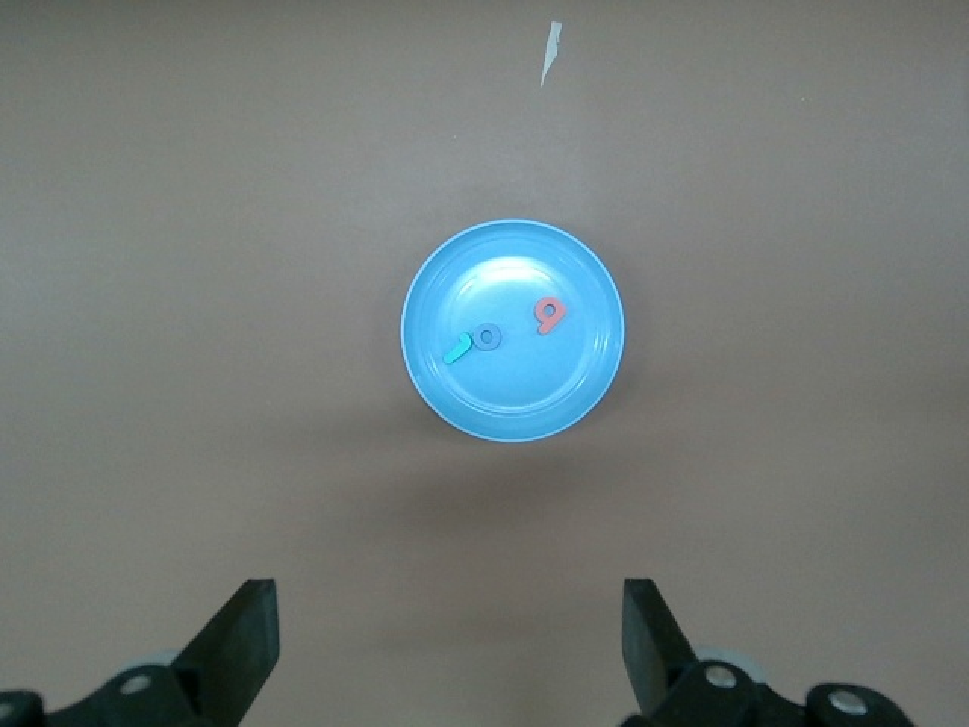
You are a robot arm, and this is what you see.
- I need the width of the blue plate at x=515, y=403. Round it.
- Roughly 0.20m
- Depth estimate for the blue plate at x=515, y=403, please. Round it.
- Roughly 0.54m
